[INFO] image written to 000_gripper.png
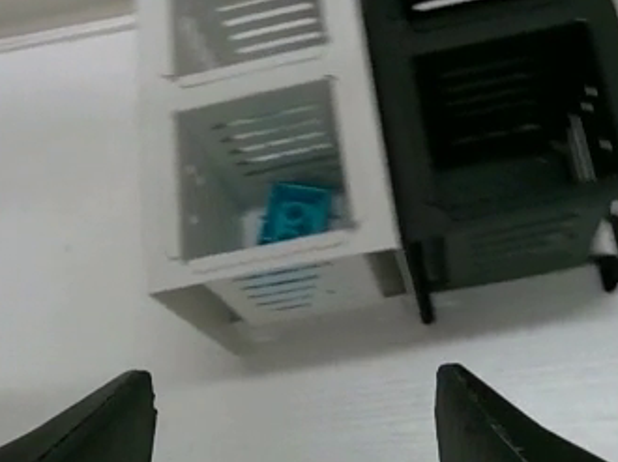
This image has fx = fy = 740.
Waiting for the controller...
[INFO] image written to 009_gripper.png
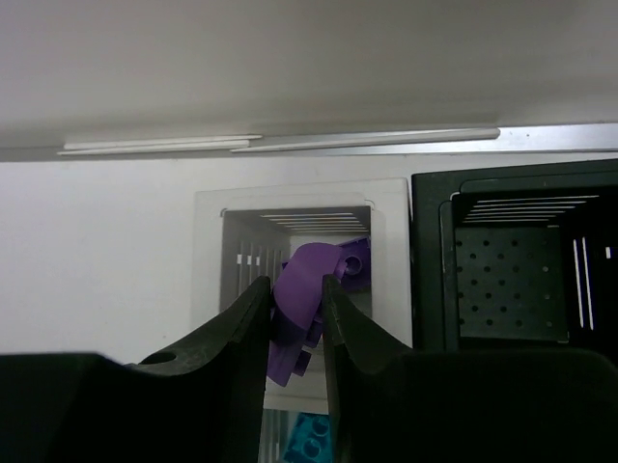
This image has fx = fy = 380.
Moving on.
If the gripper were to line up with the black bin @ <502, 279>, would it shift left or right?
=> Right, that's it.
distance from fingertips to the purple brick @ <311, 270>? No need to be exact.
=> It's 10 mm.
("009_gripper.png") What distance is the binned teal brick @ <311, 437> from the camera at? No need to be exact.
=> 252 mm or so.
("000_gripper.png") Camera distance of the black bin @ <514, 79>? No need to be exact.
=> That's 344 mm.
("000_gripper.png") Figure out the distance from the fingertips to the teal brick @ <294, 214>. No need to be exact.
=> It's 266 mm.
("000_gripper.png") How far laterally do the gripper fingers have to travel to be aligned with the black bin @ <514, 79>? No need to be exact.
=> Just about 97 mm to the right.
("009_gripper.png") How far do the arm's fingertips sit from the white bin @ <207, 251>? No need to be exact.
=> That's about 63 mm.
